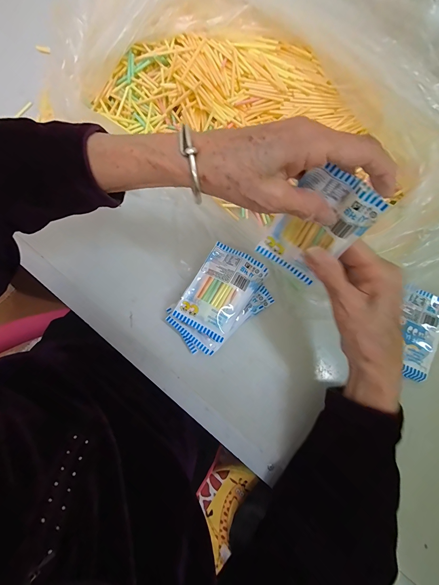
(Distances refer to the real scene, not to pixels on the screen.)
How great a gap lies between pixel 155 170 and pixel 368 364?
0.217 meters

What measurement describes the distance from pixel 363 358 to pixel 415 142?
0.921 feet

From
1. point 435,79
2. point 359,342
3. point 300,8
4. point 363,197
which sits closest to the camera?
point 363,197

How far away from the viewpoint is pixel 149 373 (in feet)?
1.130

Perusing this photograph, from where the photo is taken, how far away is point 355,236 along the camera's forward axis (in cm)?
22.2

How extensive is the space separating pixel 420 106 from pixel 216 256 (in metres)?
0.276

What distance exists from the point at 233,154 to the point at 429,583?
0.506m

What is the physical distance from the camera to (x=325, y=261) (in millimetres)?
224

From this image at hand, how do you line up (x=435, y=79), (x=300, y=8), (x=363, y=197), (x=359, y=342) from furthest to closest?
(x=300, y=8), (x=435, y=79), (x=359, y=342), (x=363, y=197)

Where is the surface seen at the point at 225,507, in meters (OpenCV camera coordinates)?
(0.013, 0.478, 0.631)

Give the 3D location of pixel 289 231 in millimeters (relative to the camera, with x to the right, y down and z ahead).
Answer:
(62, -55, 253)

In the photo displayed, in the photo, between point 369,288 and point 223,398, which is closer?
point 369,288

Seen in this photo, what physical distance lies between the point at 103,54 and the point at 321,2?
0.280 m

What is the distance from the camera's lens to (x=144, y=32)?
14.02 inches

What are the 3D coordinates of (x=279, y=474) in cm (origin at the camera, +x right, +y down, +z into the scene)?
(6.6, 20.0, 31.3)

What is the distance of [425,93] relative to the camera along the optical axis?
11.91 inches

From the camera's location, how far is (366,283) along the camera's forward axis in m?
0.226

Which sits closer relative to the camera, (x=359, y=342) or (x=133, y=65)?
(x=359, y=342)

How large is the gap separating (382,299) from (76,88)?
410mm

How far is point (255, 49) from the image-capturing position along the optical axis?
37.2 cm

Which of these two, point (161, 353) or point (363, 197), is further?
point (161, 353)

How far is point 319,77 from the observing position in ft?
1.235

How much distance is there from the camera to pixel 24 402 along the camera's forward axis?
24.4 cm
